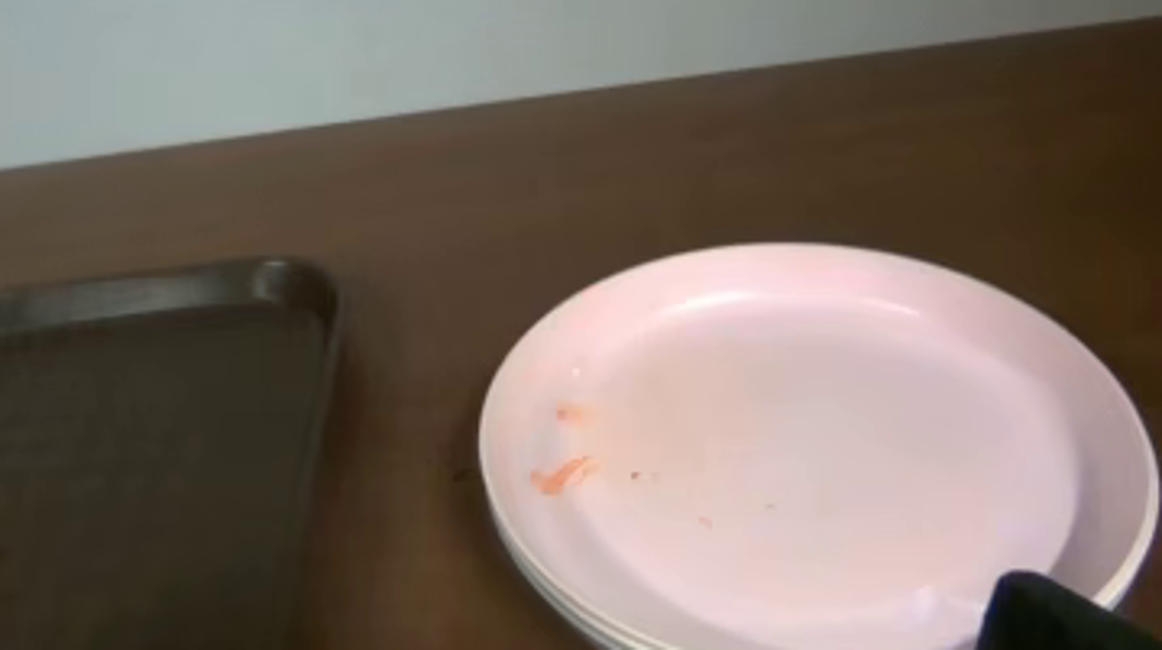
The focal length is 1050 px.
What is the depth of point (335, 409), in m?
0.394
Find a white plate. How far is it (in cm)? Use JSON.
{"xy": [807, 434], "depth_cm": 33.9}
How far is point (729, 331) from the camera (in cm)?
38.7
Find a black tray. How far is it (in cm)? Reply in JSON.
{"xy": [50, 438], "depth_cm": 40.2}
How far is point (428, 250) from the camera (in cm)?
48.1
